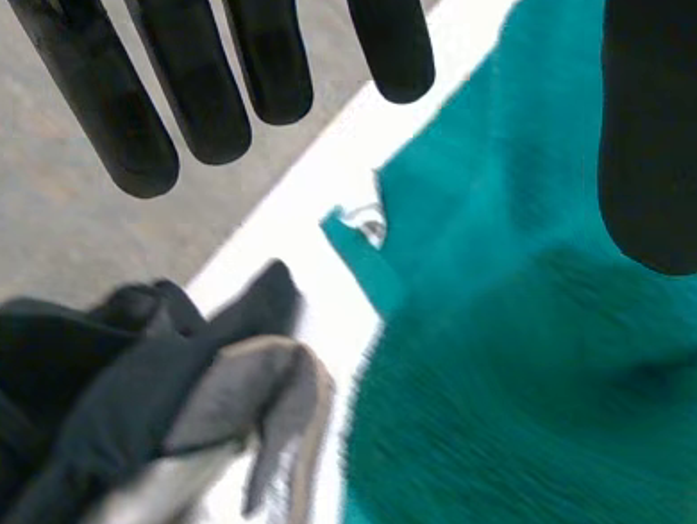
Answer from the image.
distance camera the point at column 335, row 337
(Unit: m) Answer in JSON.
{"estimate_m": 0.364}
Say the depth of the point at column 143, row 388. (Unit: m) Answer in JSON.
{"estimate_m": 0.317}
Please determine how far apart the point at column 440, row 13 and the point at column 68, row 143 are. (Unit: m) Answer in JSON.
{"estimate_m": 0.366}
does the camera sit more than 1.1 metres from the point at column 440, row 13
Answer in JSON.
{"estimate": false}
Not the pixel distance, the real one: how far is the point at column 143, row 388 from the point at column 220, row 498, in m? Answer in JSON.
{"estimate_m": 0.060}
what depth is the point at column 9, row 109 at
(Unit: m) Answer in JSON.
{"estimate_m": 0.597}
